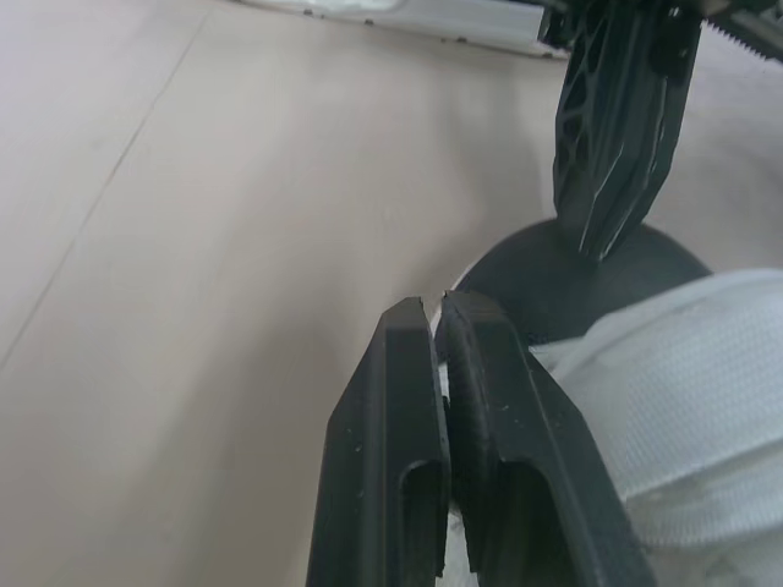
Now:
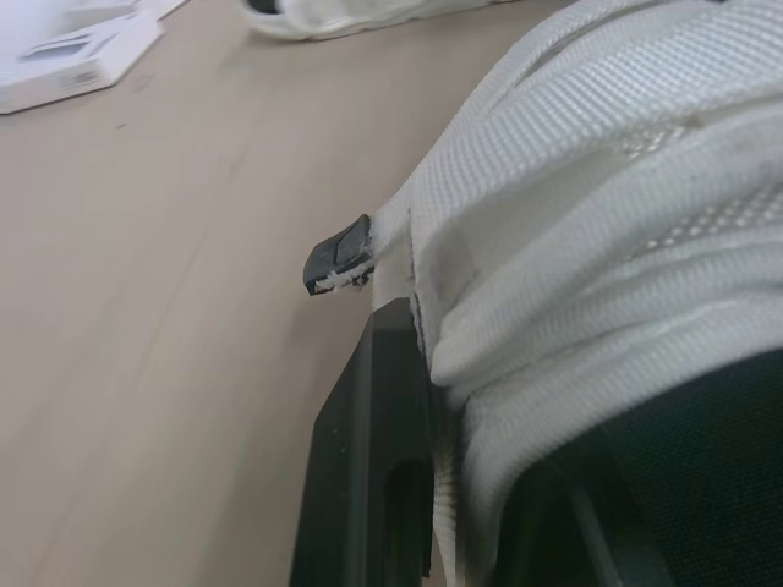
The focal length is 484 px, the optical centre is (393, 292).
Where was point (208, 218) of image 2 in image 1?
[56, 207]
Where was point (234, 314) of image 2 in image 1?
[91, 378]
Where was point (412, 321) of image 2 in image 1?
moved
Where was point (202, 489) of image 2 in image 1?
out of view
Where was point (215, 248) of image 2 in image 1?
[66, 261]
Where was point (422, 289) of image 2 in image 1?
moved
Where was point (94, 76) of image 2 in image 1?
out of view
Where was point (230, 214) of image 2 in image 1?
[92, 210]
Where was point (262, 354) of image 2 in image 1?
[133, 451]
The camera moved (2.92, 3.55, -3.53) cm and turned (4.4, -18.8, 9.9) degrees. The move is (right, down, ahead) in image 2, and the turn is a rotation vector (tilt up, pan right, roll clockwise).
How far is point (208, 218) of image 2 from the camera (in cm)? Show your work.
Match in image 1: (56, 207)
Lens distortion: small
With the camera's turn undone = (56, 207) rotated by (-4.4, 18.8, -9.9) degrees = (250, 292)
Parallax in y = 292 - 218 = 74 px
Pixels from centre = 292 - 292 = 0 px
Depth = (focal length * move down - pixels from centre * move ahead) / parallax = (484 * 3.55 - 0 * (-3.53)) / 74 = (1718.2 - 0) / 74 = 1718.2 / 74 = 23.2 cm
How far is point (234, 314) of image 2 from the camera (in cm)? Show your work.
Match in image 1: (91, 378)
Lens distortion: small
With the camera's turn undone = (91, 378) rotated by (-4.4, 18.8, -9.9) degrees = (295, 436)
Parallax in y = 436 - 314 = 122 px
Pixels from centre = 436 - 292 = 144 px
Depth = (focal length * move down - pixels from centre * move ahead) / parallax = (484 * 3.55 - 144 * (-3.53)) / 122 = (1718.2 - (-508.32)) / 122 = 2226.52 / 122 = 18.3 cm
